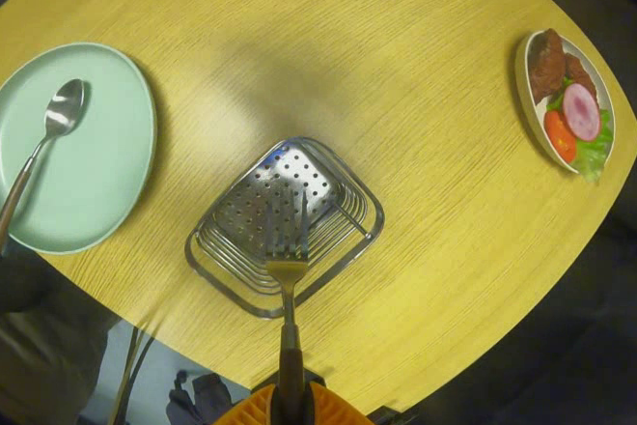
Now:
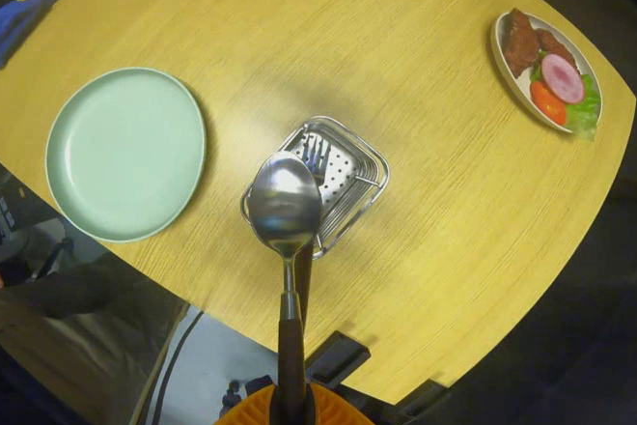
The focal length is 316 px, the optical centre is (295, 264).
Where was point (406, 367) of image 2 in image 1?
[362, 395]
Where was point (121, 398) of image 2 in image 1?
[62, 412]
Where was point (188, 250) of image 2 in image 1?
[129, 267]
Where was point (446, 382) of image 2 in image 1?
[400, 408]
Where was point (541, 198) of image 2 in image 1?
[529, 237]
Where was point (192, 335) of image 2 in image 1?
hidden
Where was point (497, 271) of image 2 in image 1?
[468, 309]
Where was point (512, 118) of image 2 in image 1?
[518, 148]
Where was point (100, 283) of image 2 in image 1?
[40, 276]
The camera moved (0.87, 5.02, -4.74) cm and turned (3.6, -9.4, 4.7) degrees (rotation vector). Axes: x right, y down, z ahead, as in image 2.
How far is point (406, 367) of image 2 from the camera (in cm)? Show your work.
Match in image 1: (362, 395)
Lens distortion: too large to triangulate
Depth ≈ 38.8 cm
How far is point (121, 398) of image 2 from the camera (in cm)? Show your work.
Match in image 1: (62, 412)
Lens distortion: too large to triangulate
Depth ≈ 37.8 cm
